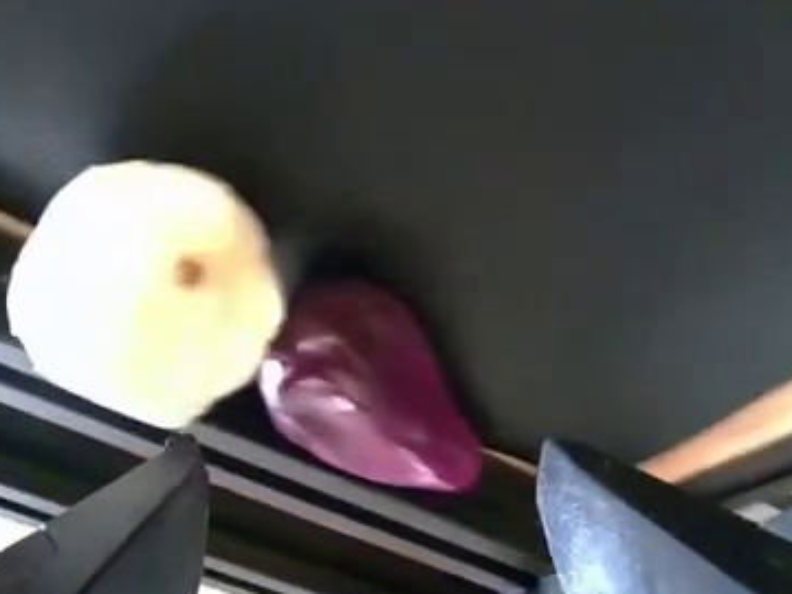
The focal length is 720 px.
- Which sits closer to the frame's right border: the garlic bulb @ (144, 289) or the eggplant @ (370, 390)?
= the eggplant
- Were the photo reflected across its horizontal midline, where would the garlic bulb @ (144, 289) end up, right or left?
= left
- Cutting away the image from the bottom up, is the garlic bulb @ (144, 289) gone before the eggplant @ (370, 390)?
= no
